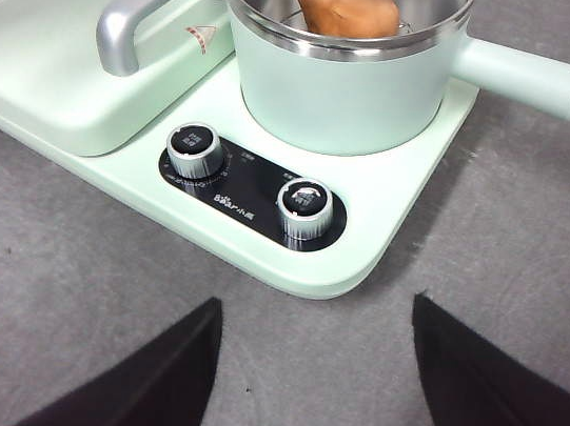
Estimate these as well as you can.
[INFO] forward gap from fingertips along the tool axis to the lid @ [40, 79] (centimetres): 22.5
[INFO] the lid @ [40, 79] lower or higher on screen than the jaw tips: higher
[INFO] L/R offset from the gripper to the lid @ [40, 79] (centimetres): left 18.5
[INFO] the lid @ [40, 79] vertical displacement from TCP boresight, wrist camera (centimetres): up 3.1
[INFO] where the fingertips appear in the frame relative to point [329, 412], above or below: above
